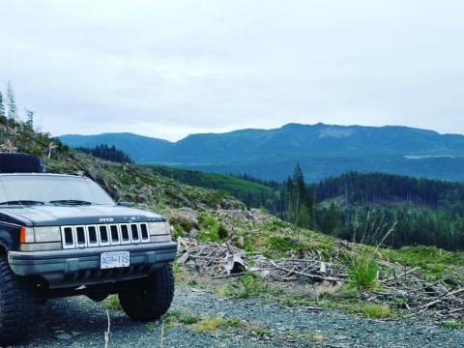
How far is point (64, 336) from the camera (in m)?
6.570
